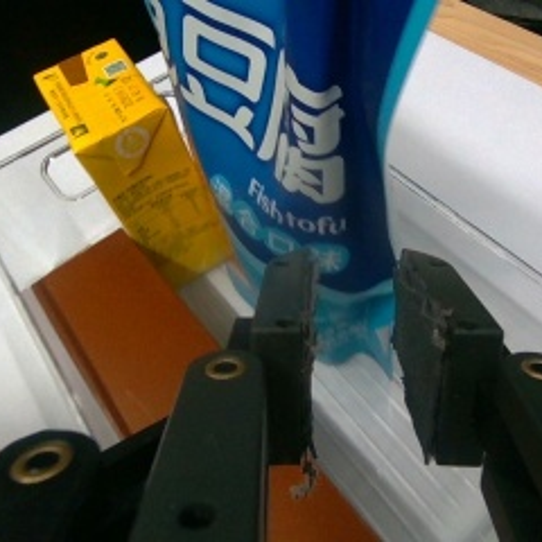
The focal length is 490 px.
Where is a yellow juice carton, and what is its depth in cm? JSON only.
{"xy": [134, 159], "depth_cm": 20.2}
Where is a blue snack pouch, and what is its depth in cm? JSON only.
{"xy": [303, 136], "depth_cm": 11.8}
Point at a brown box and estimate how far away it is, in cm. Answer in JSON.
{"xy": [127, 328], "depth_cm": 19.9}
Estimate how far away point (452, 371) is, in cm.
7.6
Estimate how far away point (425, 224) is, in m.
0.287
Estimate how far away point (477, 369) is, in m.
0.075
